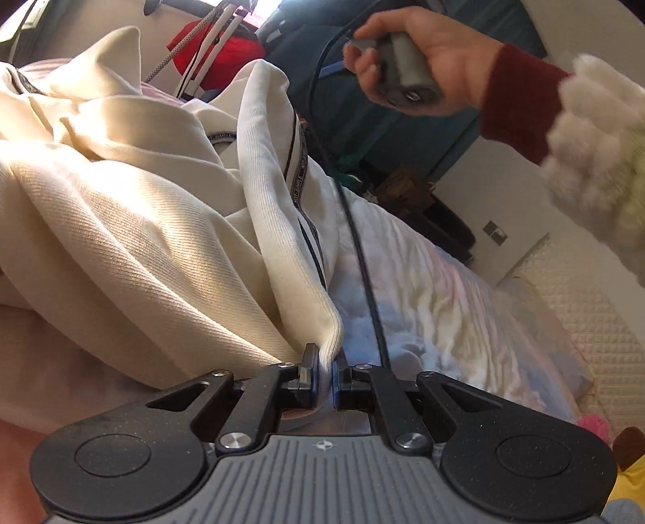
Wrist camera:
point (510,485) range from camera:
40 mm
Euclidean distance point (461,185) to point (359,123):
839 mm
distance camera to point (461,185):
1857 mm
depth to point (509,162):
1582 mm
